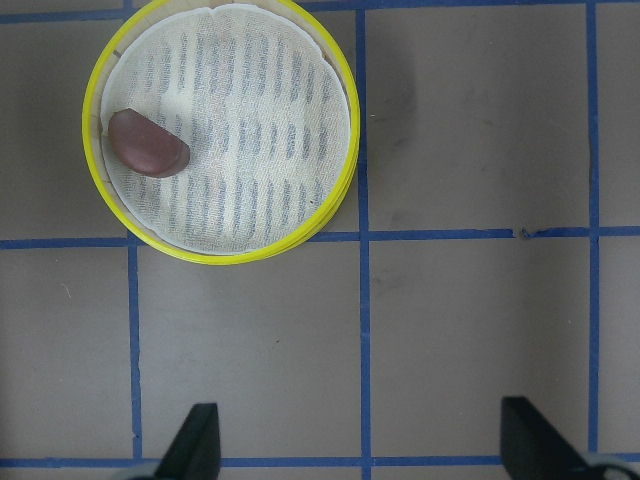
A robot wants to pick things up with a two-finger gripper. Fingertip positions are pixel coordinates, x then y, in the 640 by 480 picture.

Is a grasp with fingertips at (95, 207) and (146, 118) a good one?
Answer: No

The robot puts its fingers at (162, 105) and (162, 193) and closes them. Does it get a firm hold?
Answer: Yes

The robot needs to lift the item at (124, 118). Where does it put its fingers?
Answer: [[131, 180], [170, 117]]

